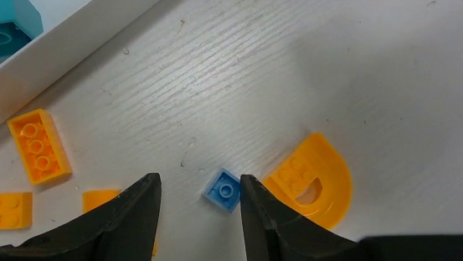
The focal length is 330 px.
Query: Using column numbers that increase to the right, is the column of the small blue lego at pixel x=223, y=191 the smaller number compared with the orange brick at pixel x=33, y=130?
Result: no
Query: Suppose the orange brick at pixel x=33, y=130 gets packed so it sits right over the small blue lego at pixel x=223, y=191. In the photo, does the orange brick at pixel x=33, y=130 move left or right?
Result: right
